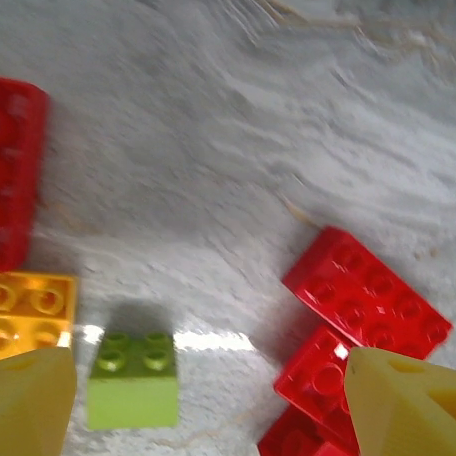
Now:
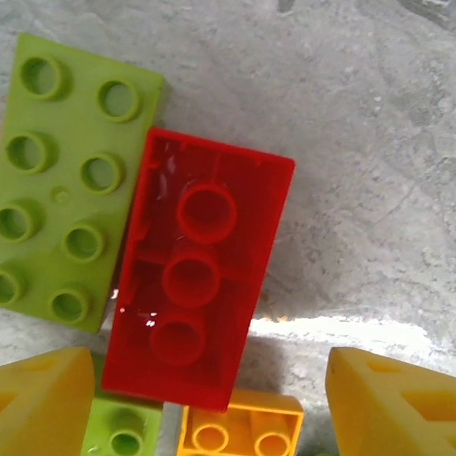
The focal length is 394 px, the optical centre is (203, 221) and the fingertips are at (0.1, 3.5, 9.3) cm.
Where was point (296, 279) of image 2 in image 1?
[82, 192]
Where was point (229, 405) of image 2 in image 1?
[13, 272]
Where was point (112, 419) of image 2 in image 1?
out of view
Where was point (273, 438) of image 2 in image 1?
[50, 295]
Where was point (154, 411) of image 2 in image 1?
out of view
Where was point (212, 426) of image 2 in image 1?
[0, 287]
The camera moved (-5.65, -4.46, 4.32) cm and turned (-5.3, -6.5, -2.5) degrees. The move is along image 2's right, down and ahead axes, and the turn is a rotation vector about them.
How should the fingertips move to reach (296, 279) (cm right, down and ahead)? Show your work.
Same point in image 1: (82, 192)
Lens distortion: small
With the camera's turn undone = (82, 192) rotated by (5.3, 6.5, 2.5) degrees = (131, 152)
Parallax in x = 131 - 296 = -165 px
Pixels from centre = 131 - 203 = -72 px
Depth = (focal length · move right - pixels from centre · move ahead) / parallax = (394 · (-5.65) - (-72) · 4.32) / (-165) = (-2226.1 - (-311.04)) / (-165) = -1915.06 / (-165) = 11.6 cm
Right of the camera = (x - centre x) · depth / focal length = (296 - 203) · 11.6 / 394 = 2.7 cm
Down from the camera = (y - centre y) · depth / focal length = (279 - 221) · 11.6 / 394 = 1.7 cm
Offset = (right, down, depth) - fingertips = (2.7, 1.7, 11.6) - (0.1, 3.5, 9.3) = (2.6, -1.8, 2.3) cm
If I closed now, would that point be between the fingertips? no
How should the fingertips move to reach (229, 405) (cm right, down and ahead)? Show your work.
Same point in image 1: (13, 272)
Lens distortion: small
With the camera's turn undone = (13, 272) rotated by (5.3, 6.5, 2.5) degrees = (65, 227)
Parallax in y = 227 - 405 = -178 px
Pixels from centre = 227 - 221 = 6 px
Depth = (focal length · move down - pixels from centre · move ahead) / parallax = (394 · (-4.46) - 6 · 4.32) / (-178) = (-1757.24 - 25.92) / (-178) = -1783.16 / (-178) = 10.0 cm
Right of the camera = (x - centre x) · depth / focal length = (229 - 203) · 10.0 / 394 = 0.7 cm
Down from the camera = (y - centre y) · depth / focal length = (405 - 221) · 10.0 / 394 = 4.7 cm
Offset = (right, down, depth) - fingertips = (0.7, 4.7, 10.0) - (0.1, 3.5, 9.3) = (0.6, 1.2, 0.7) cm
If I closed now, would that point be between the fingertips? maybe
